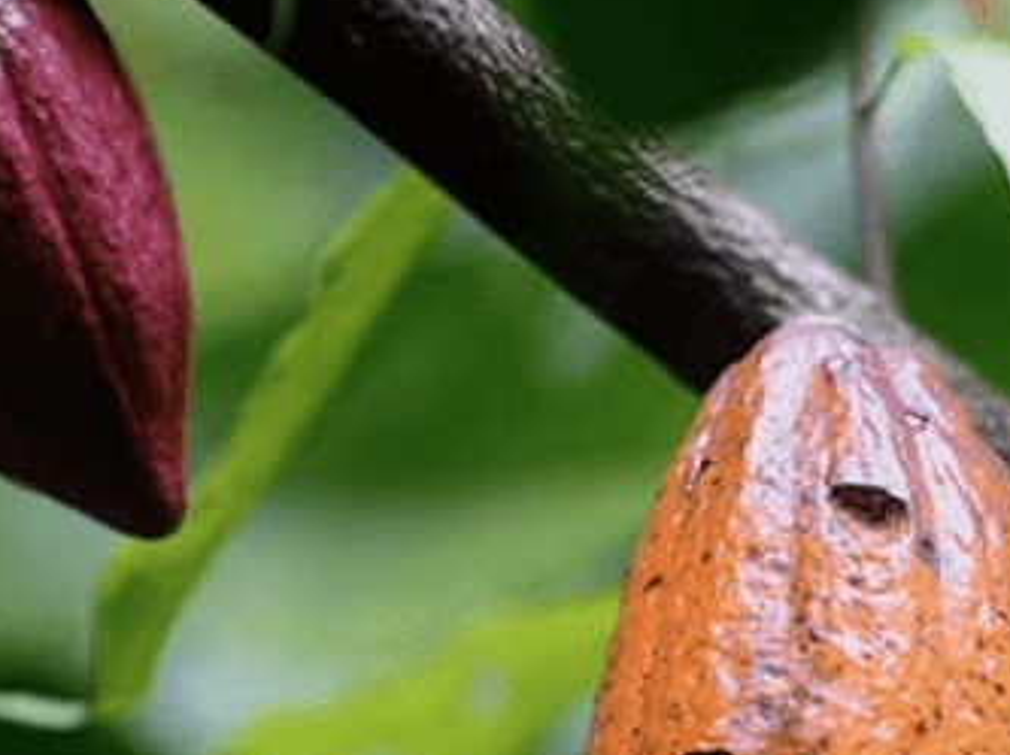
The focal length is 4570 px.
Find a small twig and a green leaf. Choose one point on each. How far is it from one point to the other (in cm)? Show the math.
Small twig: pixel (868, 159), depth ≈ 91.2 cm
Green leaf: pixel (256, 438), depth ≈ 92.3 cm
Gap across the image ≈ 13.4 cm
Depth gap = 92.3 − 91.2 = 1.1 cm
Distance = √(gap across the image² + depth gap²) = √(13.4² + 1.1²) = 13.4 cm
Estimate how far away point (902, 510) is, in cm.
74.6
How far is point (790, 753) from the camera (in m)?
0.718
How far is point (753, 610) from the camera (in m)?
0.732
